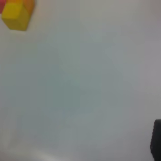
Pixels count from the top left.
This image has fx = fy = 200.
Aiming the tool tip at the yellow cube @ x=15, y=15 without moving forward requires 0.080 metres left and 0.036 metres up.
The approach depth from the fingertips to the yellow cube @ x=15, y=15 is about 0.333 metres.
